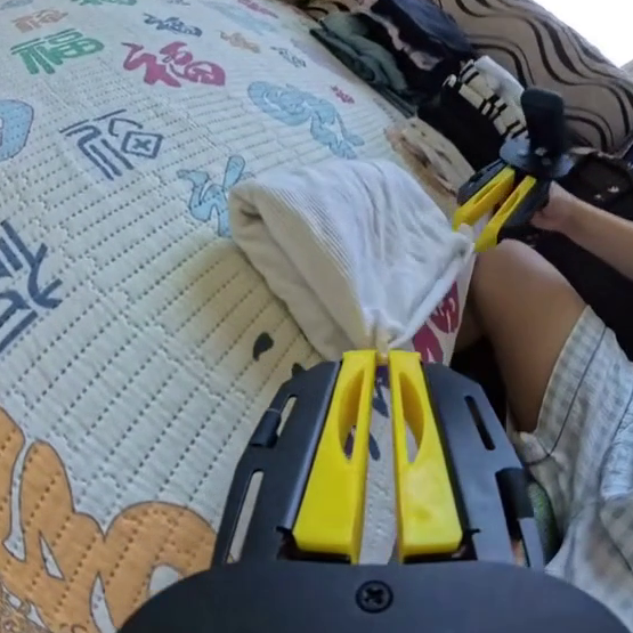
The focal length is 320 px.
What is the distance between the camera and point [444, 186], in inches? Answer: 23.0 inches from the camera.
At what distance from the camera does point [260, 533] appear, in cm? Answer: 6.0 centimeters from the camera.
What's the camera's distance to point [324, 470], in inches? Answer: I'd estimate 2.9 inches.
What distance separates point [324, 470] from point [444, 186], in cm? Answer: Around 64.4 centimeters, point to point.
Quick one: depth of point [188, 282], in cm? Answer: 20.9 centimeters from the camera.
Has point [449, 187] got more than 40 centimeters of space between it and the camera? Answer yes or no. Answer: Yes
